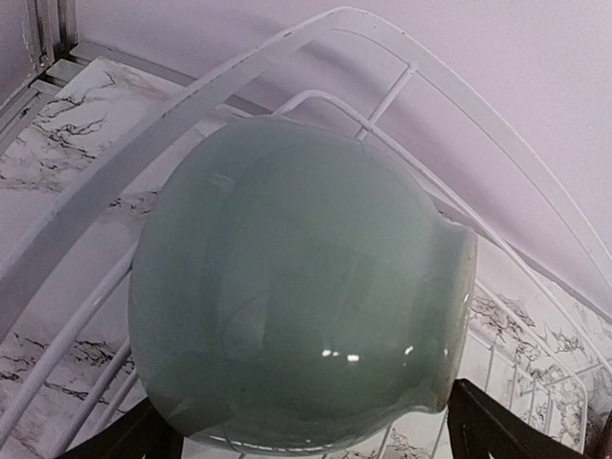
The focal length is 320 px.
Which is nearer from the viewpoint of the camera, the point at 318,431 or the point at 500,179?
the point at 318,431

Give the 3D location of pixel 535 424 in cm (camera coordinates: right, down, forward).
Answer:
(19.6, 16.5, 20.4)

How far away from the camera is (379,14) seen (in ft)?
0.525

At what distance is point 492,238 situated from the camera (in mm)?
276

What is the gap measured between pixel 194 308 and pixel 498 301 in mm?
263

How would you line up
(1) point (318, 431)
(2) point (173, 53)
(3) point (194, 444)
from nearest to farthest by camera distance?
(1) point (318, 431), (3) point (194, 444), (2) point (173, 53)

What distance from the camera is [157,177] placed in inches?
6.42

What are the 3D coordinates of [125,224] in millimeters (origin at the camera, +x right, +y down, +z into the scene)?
(-95, -6, 146)

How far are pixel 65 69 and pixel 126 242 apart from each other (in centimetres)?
17.4

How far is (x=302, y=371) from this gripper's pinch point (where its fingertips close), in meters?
0.049

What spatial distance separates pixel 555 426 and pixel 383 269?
32.3cm

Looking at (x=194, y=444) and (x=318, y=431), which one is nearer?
(x=318, y=431)

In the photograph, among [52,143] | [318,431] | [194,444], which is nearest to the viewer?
[318,431]

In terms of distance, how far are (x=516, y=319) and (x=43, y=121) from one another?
391 mm

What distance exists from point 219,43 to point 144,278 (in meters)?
0.199

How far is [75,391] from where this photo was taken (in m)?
0.103

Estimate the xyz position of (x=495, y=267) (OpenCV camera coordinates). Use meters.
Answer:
(0.166, 0.028, 0.258)

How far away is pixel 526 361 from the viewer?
0.748 feet

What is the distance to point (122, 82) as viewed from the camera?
0.583 feet

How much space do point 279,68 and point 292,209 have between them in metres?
0.183

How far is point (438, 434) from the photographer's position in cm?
16.6

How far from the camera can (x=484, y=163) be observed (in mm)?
233

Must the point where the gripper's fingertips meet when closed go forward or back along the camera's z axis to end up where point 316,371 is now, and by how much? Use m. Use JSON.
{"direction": "back", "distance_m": 0.039}

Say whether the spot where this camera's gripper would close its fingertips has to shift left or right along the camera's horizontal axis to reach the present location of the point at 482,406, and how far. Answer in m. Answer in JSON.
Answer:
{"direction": "right", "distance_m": 0.045}

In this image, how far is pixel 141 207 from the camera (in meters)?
0.153

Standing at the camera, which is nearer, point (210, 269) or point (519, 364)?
point (210, 269)

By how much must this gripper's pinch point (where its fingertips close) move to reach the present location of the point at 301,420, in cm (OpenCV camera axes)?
(-0.3, -1.8, -3.8)
